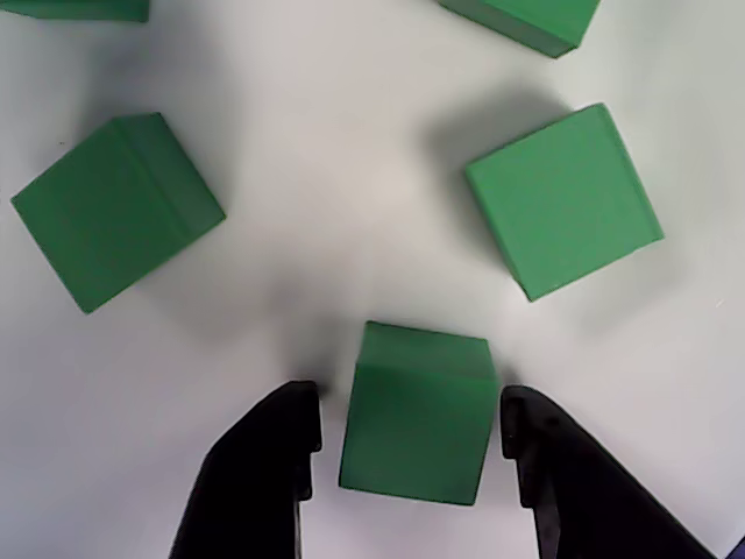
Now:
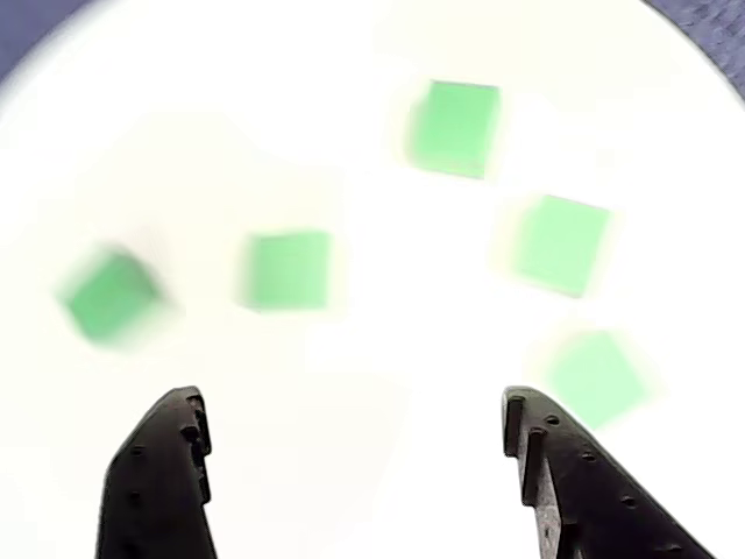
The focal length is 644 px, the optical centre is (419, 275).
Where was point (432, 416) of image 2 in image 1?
[339, 226]
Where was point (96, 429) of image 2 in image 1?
out of view
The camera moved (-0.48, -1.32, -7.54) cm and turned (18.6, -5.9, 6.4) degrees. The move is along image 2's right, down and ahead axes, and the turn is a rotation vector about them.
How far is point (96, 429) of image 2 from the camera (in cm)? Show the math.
In image 1: out of view, so can't triangulate
Depth by eye ≈ 17.8 cm
